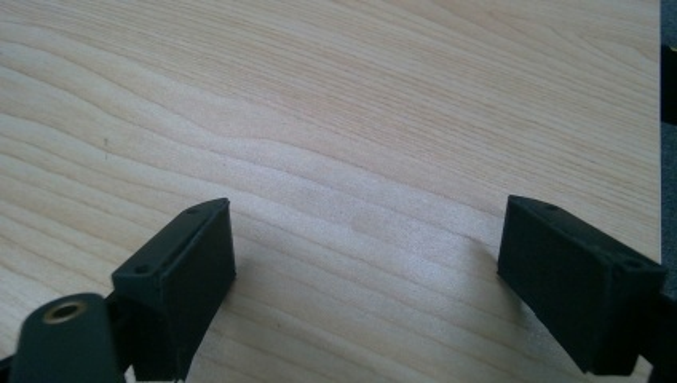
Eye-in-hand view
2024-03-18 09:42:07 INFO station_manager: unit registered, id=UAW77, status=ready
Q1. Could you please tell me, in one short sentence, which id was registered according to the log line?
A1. The registered id is UAW77.

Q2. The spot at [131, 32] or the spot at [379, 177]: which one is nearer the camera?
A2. The spot at [379, 177]

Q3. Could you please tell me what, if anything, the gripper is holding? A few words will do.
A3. Nothing, it's empty

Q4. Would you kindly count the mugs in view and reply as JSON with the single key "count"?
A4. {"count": 0}

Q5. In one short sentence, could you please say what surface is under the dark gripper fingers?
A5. A light wood-grain surface is under the gripper fingers.

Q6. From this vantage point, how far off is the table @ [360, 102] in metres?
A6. 0.137 meters

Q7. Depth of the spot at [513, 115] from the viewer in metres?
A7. 0.135 meters

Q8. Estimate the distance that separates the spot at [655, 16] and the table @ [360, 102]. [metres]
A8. 0.153 meters

